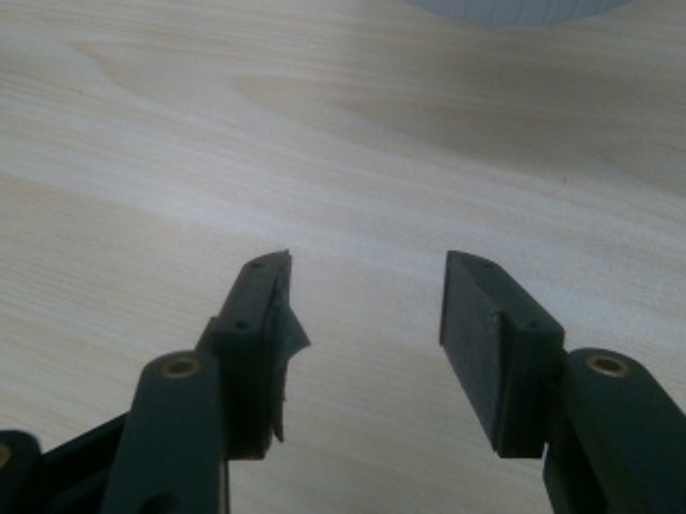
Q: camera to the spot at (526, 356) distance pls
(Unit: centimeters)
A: about 7.3 centimeters
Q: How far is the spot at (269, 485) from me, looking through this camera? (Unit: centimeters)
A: about 15.3 centimeters
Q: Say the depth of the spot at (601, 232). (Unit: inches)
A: about 6.5 inches
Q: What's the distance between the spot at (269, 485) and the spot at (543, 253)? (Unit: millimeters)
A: about 122 millimeters
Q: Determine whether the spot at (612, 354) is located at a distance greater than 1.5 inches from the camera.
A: yep
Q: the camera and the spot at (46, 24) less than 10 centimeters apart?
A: nope
